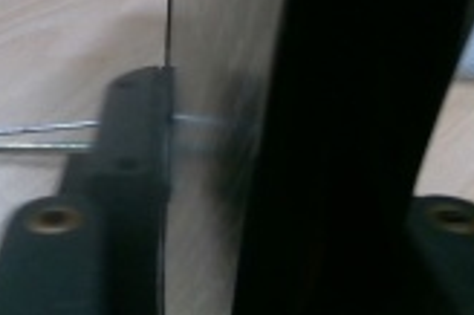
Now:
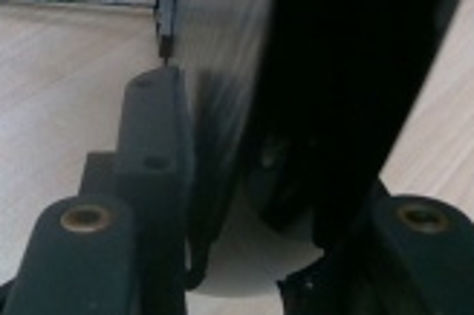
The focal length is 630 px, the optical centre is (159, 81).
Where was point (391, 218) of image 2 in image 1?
on the gripper
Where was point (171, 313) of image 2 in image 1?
on the gripper
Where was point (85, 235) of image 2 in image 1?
on the gripper
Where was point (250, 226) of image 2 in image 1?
on the gripper
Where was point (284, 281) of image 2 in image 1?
on the gripper
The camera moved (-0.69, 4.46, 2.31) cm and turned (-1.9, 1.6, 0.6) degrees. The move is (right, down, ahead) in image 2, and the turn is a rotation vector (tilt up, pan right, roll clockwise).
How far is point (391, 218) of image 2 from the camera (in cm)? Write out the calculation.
Match in image 1: it moves with the camera, so can't triangulate
Depth ~ 7.3 cm
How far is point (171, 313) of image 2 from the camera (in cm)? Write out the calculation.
Match in image 1: it moves with the camera, so can't triangulate
Depth ~ 7.7 cm
